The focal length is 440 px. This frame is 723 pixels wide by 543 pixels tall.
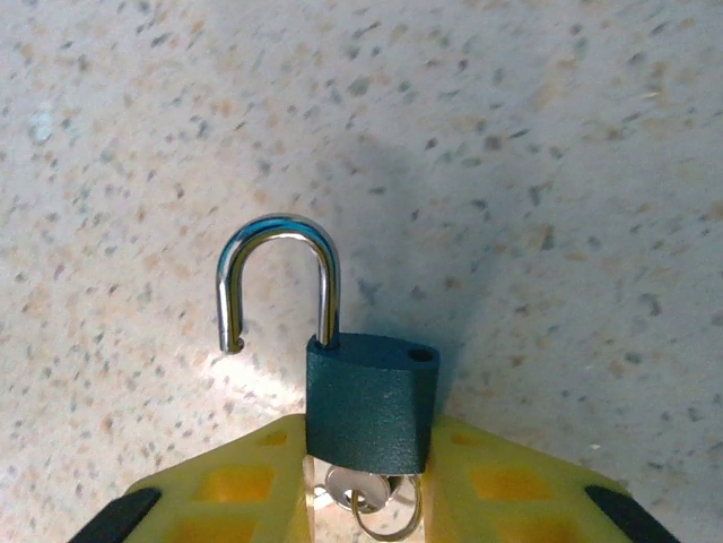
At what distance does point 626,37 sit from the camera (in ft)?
0.250

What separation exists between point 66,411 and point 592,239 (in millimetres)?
139

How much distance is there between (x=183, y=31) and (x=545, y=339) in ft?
0.333

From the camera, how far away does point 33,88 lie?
10.9cm

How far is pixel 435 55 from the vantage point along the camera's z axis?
0.277 feet

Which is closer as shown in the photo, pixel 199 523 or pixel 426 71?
pixel 199 523

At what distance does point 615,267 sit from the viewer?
0.082 metres

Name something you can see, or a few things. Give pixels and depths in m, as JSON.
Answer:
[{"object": "silver key", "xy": [364, 492], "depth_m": 0.093}, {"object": "dark green padlock", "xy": [367, 401], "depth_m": 0.079}]

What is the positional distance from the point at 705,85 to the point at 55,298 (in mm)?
151

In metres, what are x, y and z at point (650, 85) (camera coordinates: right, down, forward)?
(0.050, -0.033, 0.076)

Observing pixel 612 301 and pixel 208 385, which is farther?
pixel 208 385

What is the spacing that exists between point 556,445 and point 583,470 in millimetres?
23

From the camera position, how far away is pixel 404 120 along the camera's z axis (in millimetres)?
88

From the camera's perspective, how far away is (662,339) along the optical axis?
0.081 metres

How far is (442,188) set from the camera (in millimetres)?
88

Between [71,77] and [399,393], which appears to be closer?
[399,393]

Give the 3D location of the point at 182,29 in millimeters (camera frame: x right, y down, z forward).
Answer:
(-40, -55, 97)

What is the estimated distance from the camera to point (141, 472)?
118 millimetres
